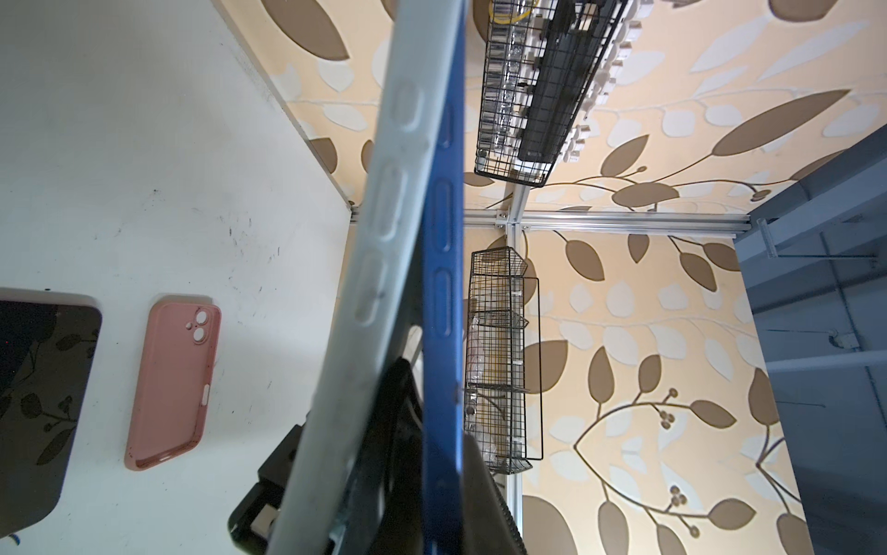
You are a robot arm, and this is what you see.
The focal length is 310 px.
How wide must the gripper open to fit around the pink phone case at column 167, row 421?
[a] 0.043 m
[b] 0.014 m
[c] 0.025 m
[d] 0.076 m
d
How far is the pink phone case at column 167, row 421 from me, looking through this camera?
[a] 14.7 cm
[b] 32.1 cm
b
